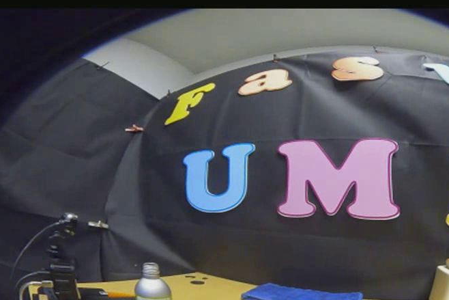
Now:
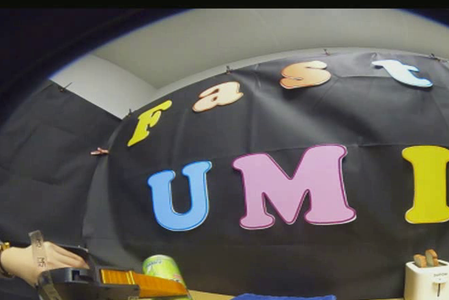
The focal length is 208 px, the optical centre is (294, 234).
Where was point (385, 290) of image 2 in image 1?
[413, 292]
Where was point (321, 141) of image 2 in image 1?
[372, 135]
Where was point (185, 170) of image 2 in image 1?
[226, 151]
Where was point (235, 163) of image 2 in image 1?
[280, 148]
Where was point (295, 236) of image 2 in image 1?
[334, 228]
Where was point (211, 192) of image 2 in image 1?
[250, 175]
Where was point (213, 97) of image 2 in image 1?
[260, 82]
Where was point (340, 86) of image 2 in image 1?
[393, 83]
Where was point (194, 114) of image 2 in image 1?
[240, 97]
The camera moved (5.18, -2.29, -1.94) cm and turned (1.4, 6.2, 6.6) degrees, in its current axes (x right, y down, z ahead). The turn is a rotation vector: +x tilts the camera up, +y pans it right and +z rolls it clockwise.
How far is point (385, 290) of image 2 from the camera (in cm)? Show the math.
In image 1: (413, 292)
Lens distortion: too large to triangulate
Depth: about 59.9 cm
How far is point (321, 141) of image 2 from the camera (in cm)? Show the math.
In image 1: (372, 135)
Lens distortion: too large to triangulate
Depth: about 55.8 cm
